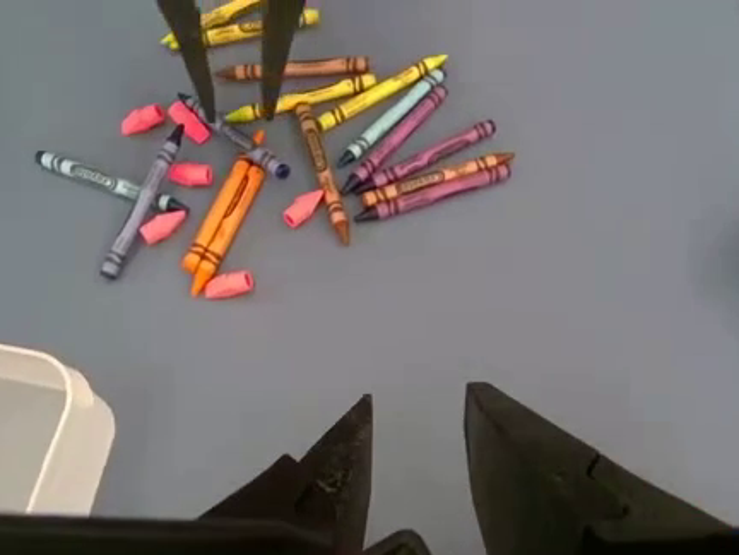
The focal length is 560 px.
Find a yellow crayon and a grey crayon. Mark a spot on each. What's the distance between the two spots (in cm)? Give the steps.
Yellow crayon: at (401, 83), depth ≈ 32.6 cm
Grey crayon: at (168, 153), depth ≈ 29.3 cm
Difference across the image ≈ 13.6 cm
Depth difference = 32.6 − 29.3 = 3.3 cm
Distance = √(difference across the image² + depth difference²) = √(13.6² + 3.3²) = 14.0 cm
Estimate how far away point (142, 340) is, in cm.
28.2
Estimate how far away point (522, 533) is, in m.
0.07
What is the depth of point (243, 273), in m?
0.28
